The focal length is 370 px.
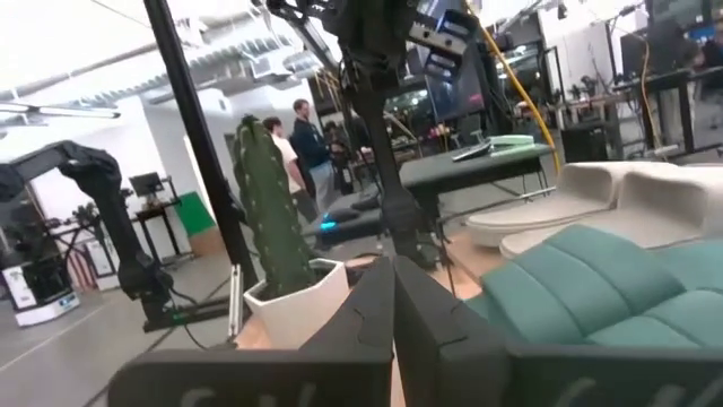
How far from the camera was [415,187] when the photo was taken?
107.3 cm

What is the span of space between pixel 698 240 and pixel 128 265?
3.109ft

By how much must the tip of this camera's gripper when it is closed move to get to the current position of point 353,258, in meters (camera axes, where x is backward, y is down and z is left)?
(-0.890, 0.121, 0.026)

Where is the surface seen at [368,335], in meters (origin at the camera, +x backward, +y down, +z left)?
(-0.061, 0.021, -0.002)

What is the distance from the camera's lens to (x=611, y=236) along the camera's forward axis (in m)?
0.20

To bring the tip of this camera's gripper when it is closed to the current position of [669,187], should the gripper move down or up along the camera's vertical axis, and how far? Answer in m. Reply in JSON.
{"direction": "up", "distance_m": 0.035}

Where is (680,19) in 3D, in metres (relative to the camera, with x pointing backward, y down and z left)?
(-3.778, -1.945, -3.344)

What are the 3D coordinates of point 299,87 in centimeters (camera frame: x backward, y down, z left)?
(-485.5, -158.3, 78.1)

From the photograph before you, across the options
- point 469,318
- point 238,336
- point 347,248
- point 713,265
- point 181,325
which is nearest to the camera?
point 469,318

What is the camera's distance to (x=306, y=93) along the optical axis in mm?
4879

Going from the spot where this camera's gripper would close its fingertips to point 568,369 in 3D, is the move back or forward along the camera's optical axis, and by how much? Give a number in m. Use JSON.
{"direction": "back", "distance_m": 0.074}

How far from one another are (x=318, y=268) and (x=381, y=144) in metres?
0.28

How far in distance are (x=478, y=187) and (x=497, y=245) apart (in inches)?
28.05

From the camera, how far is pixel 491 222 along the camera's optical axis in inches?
15.51

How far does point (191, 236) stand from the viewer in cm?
665.9

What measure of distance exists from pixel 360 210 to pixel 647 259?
1050mm

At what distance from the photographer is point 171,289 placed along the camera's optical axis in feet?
2.99

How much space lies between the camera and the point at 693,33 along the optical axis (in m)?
3.72

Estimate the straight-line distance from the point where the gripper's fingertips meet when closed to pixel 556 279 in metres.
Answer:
0.12

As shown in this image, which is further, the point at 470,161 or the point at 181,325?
the point at 470,161

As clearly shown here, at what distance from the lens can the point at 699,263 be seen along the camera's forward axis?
0.22 meters

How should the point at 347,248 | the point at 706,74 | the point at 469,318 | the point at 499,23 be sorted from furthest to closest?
the point at 499,23 > the point at 706,74 > the point at 347,248 > the point at 469,318

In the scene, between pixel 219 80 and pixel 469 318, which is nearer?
pixel 469 318

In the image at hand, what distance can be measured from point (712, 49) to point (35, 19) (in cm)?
668.0

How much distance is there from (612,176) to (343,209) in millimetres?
930

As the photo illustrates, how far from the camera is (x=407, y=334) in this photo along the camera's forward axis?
8.3 cm

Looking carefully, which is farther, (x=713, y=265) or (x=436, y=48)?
(x=436, y=48)
